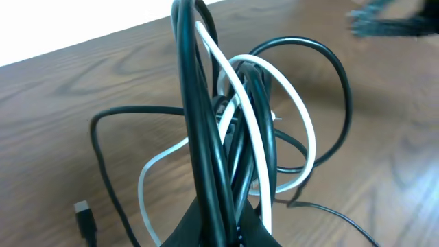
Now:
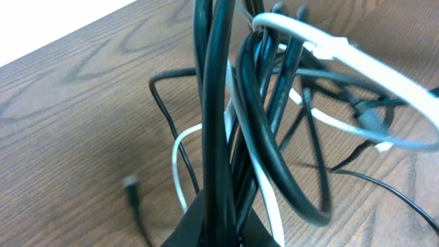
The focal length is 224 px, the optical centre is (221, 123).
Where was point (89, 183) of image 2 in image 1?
[70, 201]
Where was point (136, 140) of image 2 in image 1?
[124, 161]
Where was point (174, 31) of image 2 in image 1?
[169, 60]
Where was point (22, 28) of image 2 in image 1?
[18, 37]
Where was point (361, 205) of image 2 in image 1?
[329, 237]
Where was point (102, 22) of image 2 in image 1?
[99, 42]
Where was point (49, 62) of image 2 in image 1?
[39, 73]
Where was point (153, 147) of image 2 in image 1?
[140, 168]
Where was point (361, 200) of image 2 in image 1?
[329, 233]
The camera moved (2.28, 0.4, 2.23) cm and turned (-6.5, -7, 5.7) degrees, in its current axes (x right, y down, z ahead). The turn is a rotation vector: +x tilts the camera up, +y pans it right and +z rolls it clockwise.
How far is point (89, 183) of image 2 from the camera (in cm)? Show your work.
Same point in image 1: (70, 201)
Lens distortion: small
With the camera's turn undone = (70, 201) rotated by (6.5, 7, -5.7) degrees = (117, 181)
Shift in x = 117 − 89 = 28 px
Pixels from centre = 117 − 221 = -104 px
Depth = (focal length × move right − pixels from centre × move ahead) / shift = (224 × 2.28 − (-104) × 2.23) / 28 = (510.72 − (-231.92)) / 28 = 742.64 / 28 = 26.5 cm
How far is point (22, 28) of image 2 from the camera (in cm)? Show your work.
Same point in image 1: (18, 37)
Lens distortion: small
With the camera's turn undone = (18, 37) rotated by (6.5, 7, -5.7) degrees = (48, 35)
Shift in x = 48 − 22 = 26 px
Pixels from centre = 48 − 221 = -173 px
Depth = (focal length × move right − pixels from centre × move ahead) / shift = (224 × 2.28 − (-173) × 2.23) / 26 = (510.72 − (-385.79)) / 26 = 896.51 / 26 = 34.5 cm
